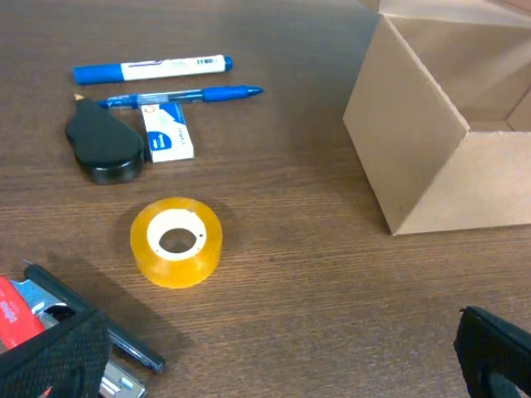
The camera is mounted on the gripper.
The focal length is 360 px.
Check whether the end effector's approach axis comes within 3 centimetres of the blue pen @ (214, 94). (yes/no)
no
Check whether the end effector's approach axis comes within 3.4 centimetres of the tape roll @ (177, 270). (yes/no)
no
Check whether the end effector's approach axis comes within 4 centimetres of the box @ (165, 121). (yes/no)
no
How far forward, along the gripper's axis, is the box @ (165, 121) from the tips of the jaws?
~8 inches
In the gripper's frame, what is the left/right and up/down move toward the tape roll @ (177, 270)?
2 inches left / 2 inches down
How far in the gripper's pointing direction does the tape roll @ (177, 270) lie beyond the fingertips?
~4 inches
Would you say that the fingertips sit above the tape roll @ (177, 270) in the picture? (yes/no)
no
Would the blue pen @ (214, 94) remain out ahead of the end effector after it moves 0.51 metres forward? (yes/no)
no
